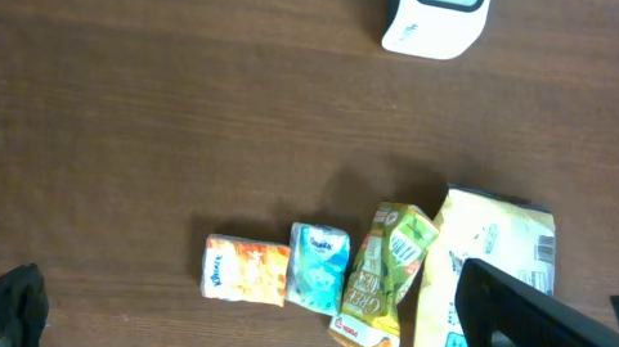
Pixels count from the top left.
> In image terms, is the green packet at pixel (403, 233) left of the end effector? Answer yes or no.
no
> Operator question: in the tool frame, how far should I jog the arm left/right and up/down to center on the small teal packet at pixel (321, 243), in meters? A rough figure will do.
0.06 m right, 0.18 m down
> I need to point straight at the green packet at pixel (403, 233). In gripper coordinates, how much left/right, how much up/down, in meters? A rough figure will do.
0.13 m right, 0.16 m down
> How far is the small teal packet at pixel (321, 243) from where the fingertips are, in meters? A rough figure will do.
0.29 m
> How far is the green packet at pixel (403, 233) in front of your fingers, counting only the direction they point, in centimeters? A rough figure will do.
22 cm
